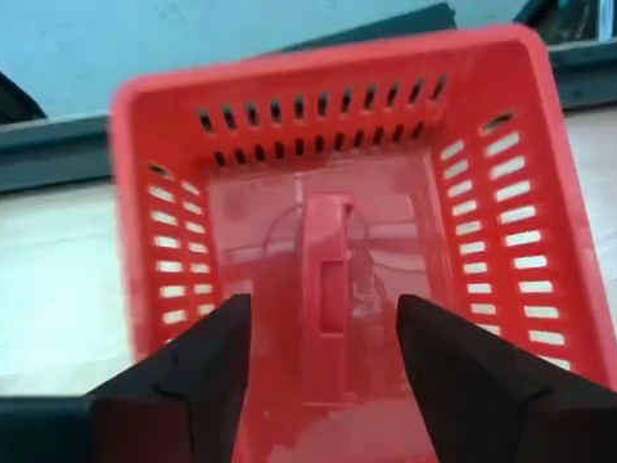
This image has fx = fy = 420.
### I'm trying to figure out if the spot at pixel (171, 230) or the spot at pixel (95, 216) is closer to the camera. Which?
the spot at pixel (171, 230)

